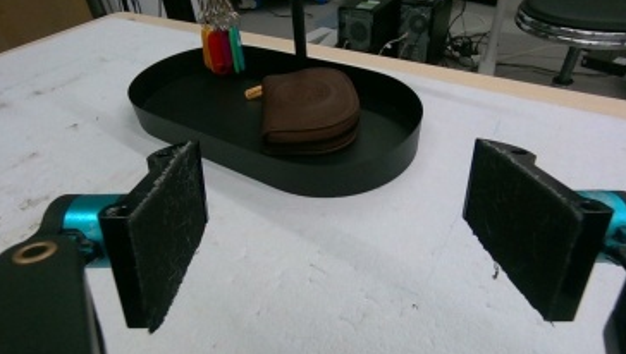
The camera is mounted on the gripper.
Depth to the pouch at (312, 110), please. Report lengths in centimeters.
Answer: approx. 31.0 centimetres
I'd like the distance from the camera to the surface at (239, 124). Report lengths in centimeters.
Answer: approx. 35.6 centimetres
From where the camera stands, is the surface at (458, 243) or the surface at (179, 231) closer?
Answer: the surface at (179, 231)
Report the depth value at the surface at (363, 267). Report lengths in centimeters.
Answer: approx. 22.5 centimetres
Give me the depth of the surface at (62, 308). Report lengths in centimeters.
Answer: approx. 5.2 centimetres
